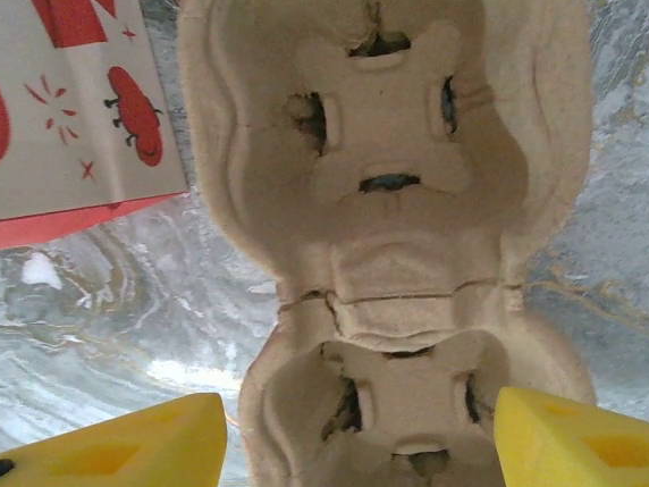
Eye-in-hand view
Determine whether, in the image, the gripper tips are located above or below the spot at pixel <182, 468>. above
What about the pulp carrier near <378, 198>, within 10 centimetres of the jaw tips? yes
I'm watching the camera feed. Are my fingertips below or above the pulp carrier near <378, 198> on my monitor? below
